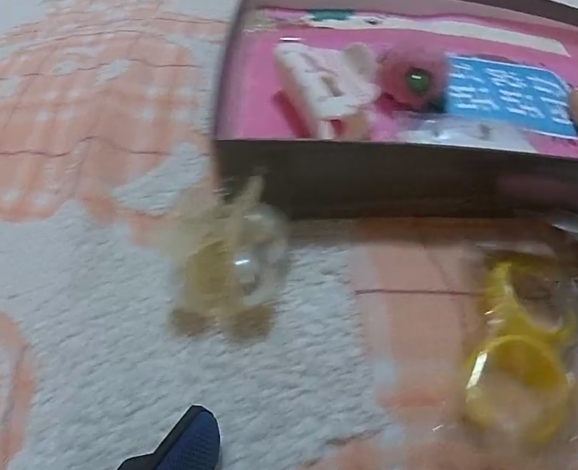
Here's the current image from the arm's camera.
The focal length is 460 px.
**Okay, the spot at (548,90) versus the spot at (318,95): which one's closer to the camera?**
Between the spot at (548,90) and the spot at (318,95), the one closer to the camera is the spot at (318,95).

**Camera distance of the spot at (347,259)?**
Measured from the camera, the spot at (347,259) is 16.4 cm away.

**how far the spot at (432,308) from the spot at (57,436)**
A straight line from the spot at (432,308) to the spot at (57,436) would be 13.2 cm long.

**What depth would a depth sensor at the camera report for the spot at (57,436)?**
The distance from the camera to the spot at (57,436) is 11.9 cm.

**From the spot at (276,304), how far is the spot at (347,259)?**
The spot at (347,259) lies at a distance from the spot at (276,304) of about 3.2 cm.

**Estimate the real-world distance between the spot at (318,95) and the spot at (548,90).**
The distance from the spot at (318,95) to the spot at (548,90) is 17.6 cm.

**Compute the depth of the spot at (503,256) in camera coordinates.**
From the lens, the spot at (503,256) is about 16.5 cm away.

